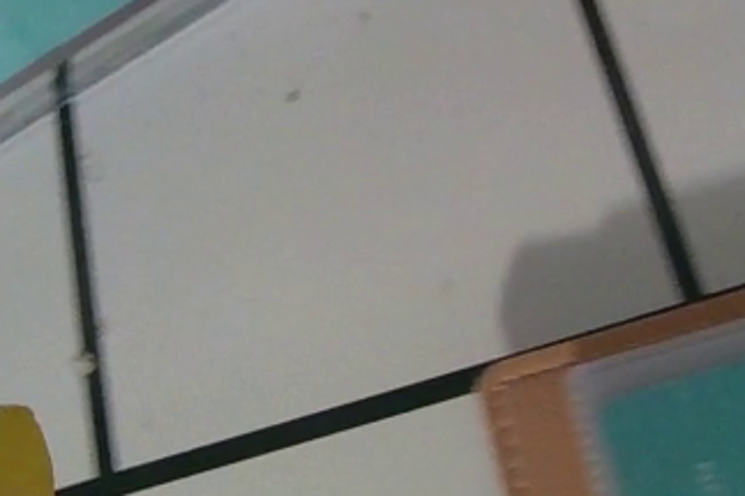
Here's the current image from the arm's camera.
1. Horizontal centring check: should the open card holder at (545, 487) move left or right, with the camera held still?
left
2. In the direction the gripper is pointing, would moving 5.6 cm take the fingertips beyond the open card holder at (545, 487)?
Yes.
